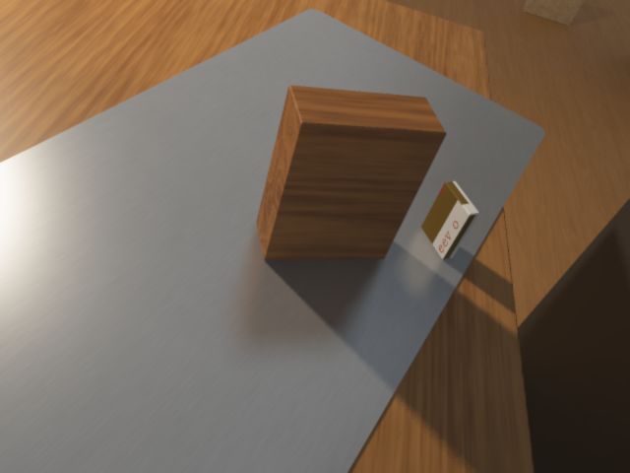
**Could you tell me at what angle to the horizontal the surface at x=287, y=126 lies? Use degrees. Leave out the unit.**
90

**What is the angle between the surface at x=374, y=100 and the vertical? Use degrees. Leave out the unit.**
90

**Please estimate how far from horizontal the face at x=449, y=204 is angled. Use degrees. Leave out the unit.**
90

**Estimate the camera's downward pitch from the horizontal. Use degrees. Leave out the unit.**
45

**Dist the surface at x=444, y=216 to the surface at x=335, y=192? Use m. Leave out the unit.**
0.116

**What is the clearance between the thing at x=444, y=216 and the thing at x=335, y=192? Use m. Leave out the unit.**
0.045

